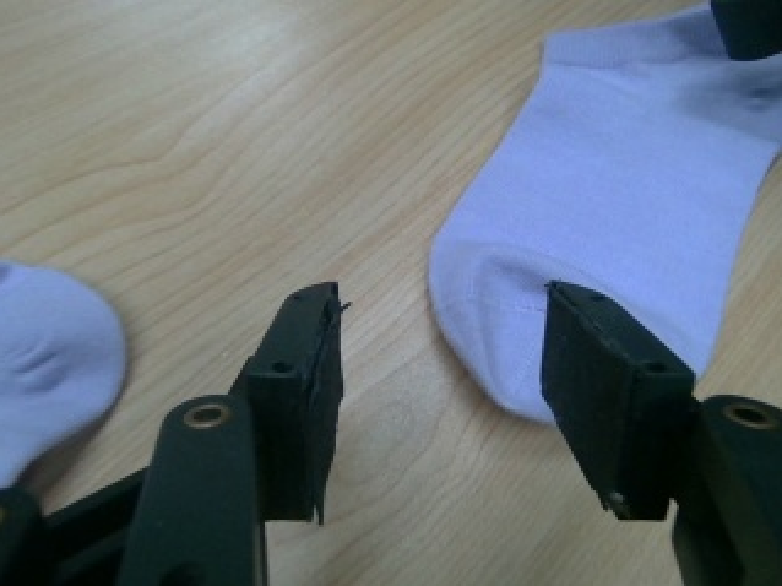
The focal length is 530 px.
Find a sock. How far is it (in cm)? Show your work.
Position in the image: (606, 204)
Endpoints: (490, 159), (731, 262)
Size in the image = √((731 - 490)² + (262 - 159)²) = 262 px
Actual size ≈ 8.0 cm
Distance = focal length · actual size / size in the image = 530 · 8.0 / 262 = 16.2 cm
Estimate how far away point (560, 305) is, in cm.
9.4
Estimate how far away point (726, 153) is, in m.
0.181
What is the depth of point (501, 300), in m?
0.146
